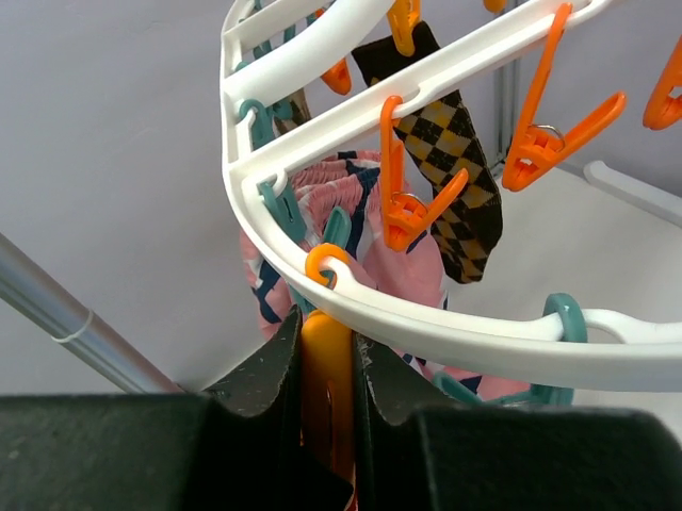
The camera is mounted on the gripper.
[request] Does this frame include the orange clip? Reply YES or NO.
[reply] YES
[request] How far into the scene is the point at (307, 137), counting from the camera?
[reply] About 0.151m
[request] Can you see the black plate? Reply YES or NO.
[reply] NO
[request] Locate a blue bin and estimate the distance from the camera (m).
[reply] Not in view
